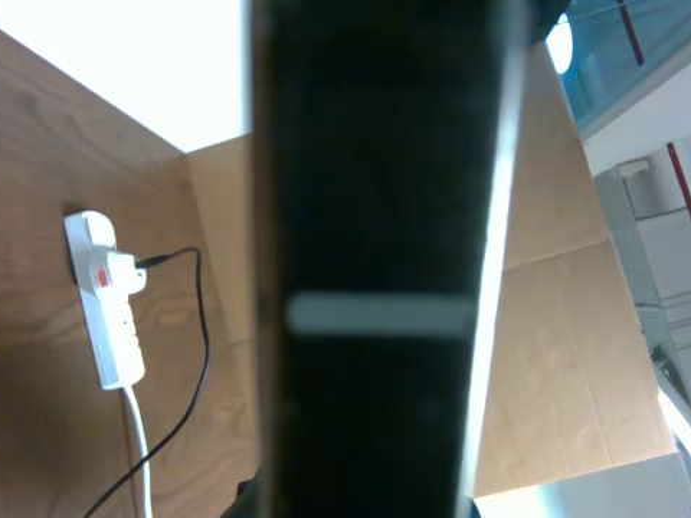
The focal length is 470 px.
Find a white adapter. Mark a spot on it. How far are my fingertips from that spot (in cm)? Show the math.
Where the fingertips would meet: pixel (345, 424), depth: about 9.5 cm
White adapter: pixel (108, 275), depth: about 51.2 cm
Ahead = object depth - fingertip depth = 51.2 - 9.5 = 41.7 cm
Right of the fingertips: about -26.5 cm
Down from the fingertips: about -1.5 cm
Straight-line distance = sqrt(ahead^2 + right^2 + down^2) = sqrt(41.7^2 + (-26.5)^2 + (-1.5)^2) = 49.4 cm
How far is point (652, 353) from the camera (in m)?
2.796
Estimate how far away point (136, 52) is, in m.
0.630
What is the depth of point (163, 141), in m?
0.893
